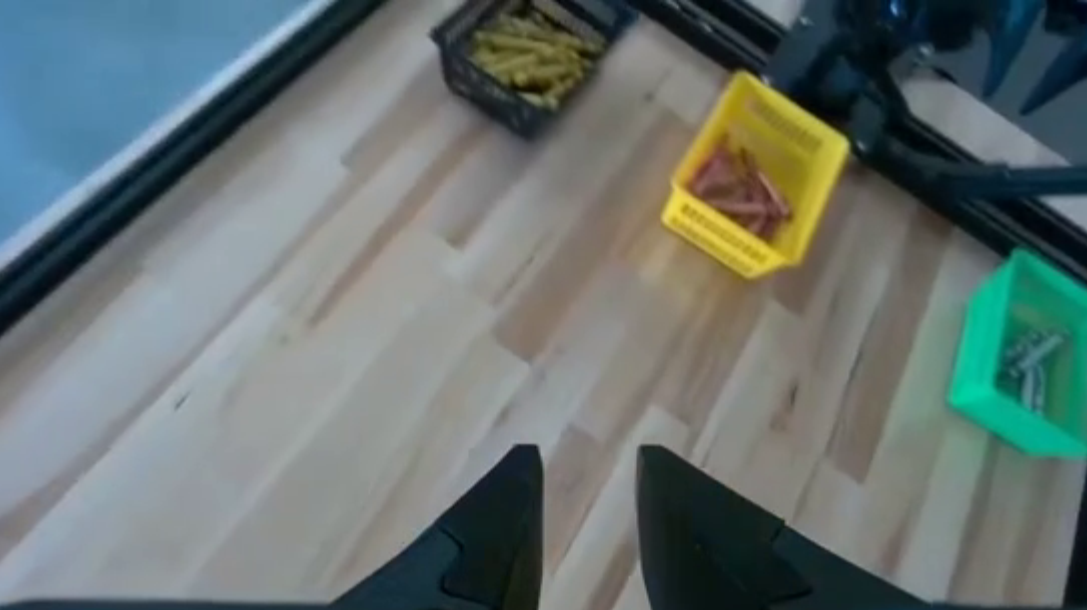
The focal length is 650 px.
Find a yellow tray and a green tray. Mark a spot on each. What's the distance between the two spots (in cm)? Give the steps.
Yellow tray: at (749, 177), depth ≈ 56.2 cm
Green tray: at (1037, 361), depth ≈ 57.0 cm
Difference in the image plane ≈ 30.5 cm
Depth difference = 57.0 - 56.2 = 0.8 cm
Total distance = sqrt(difference in the image plane^2 + depth difference^2) = sqrt(30.5^2 + 0.8^2) = 30.5 cm
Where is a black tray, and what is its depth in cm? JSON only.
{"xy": [517, 51], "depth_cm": 53.9}
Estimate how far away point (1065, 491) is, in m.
0.541
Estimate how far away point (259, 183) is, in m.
0.461
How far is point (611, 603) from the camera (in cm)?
41.9
